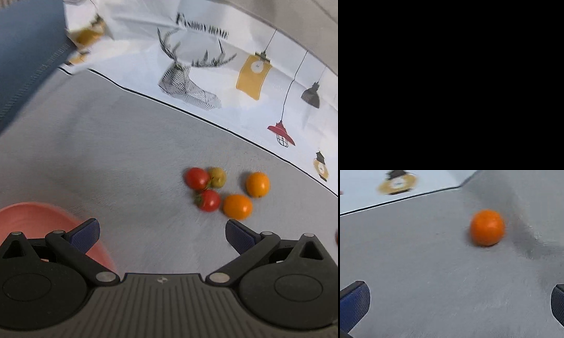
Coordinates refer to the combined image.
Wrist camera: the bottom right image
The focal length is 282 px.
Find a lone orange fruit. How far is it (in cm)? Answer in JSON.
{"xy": [486, 228], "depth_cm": 29.5}
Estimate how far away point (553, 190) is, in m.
0.353
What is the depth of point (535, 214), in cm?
31.9
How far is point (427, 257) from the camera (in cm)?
30.2
